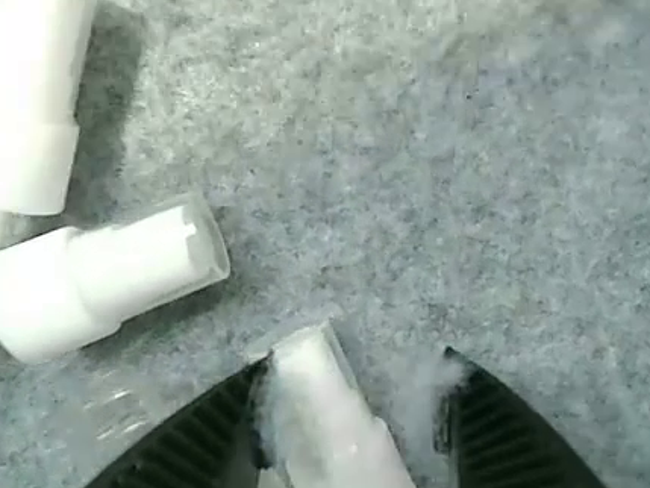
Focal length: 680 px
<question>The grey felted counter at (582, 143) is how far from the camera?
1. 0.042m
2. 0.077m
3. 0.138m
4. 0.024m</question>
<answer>3</answer>
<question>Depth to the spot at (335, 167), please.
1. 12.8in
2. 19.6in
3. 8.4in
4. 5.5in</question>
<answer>4</answer>
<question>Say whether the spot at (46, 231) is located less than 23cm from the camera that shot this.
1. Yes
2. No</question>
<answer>1</answer>
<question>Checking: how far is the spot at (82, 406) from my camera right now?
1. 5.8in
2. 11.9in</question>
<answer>1</answer>
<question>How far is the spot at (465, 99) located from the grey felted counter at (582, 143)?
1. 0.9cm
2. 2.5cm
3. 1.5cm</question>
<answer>2</answer>
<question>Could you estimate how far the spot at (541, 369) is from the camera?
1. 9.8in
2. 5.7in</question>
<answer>2</answer>
